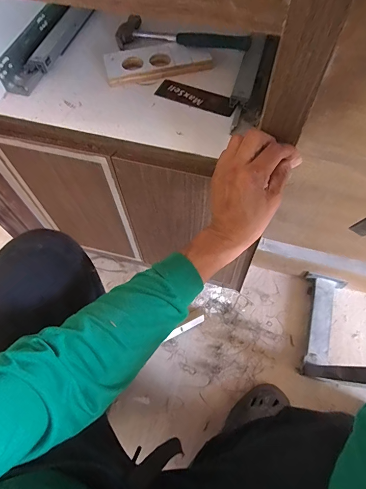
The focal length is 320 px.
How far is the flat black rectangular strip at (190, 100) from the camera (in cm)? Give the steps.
Edges: (158, 87), (234, 110)
Physical span parallel to the image plane ≈ 12.9 cm
Span in pixels = √((234 - 158)² + (110 - 87)²) = 79 px
Distance = focal length · physical span / span in pixels = 320 · 12.9 / 79 = 52.3 cm
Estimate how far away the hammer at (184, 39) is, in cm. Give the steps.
Edges: (115, 35), (251, 37)
Physical span parallel to the image plane ≈ 23.1 cm
Span in pixels = √((251 - 115)² + (37 - 35)²) = 136 px
Distance = focal length · physical span / span in pixels = 320 · 23.1 / 136 = 54.4 cm
